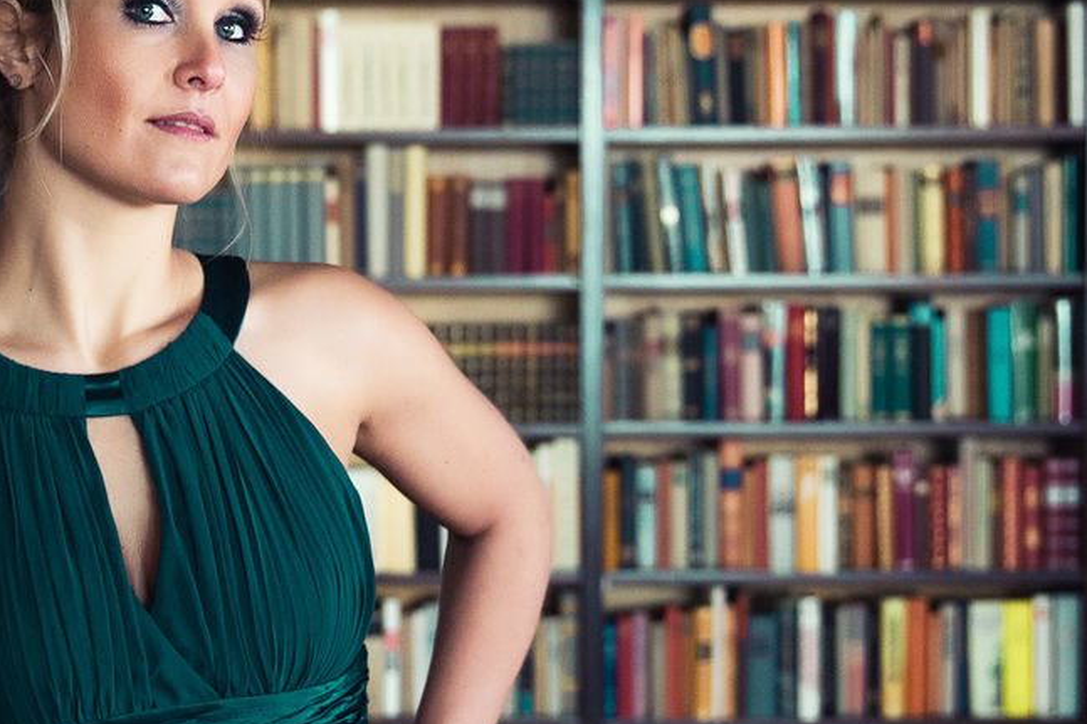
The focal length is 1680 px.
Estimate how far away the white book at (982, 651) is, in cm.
315.6
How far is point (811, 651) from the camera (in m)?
3.15
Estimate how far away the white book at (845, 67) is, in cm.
313.5
